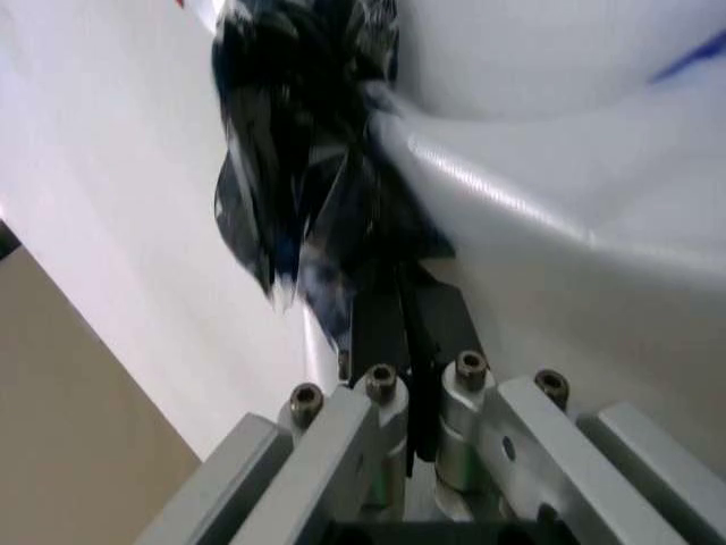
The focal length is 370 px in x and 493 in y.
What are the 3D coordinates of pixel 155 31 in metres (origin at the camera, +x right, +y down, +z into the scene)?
(-0.110, -0.099, 0.198)

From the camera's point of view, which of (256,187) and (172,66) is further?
(172,66)

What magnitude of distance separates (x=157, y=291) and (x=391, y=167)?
36.6 centimetres

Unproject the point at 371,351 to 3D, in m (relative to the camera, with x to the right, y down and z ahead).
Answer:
(0.003, 0.015, 0.099)

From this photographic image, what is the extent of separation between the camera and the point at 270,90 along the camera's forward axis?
0.111 m

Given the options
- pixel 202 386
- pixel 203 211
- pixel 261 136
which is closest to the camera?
pixel 261 136

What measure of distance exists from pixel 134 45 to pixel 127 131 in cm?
6.8

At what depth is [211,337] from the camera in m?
0.368

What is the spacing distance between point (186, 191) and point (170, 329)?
0.225 metres

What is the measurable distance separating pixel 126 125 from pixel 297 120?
0.717ft

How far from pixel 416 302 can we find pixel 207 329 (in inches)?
11.95

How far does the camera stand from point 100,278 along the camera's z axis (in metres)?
0.522

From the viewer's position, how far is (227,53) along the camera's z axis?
0.348ft

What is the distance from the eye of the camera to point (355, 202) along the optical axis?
0.120m

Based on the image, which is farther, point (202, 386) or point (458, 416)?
point (202, 386)

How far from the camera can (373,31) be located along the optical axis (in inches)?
4.41

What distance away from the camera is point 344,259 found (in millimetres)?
123

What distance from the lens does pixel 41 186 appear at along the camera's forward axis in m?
0.471

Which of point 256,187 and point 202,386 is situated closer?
point 256,187

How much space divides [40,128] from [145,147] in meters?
0.208

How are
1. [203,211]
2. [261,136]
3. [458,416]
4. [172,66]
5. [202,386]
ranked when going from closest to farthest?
[458,416]
[261,136]
[172,66]
[203,211]
[202,386]

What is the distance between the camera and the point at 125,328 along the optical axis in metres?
0.579

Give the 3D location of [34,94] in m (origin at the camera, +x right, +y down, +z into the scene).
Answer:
(-0.303, -0.125, 0.340)
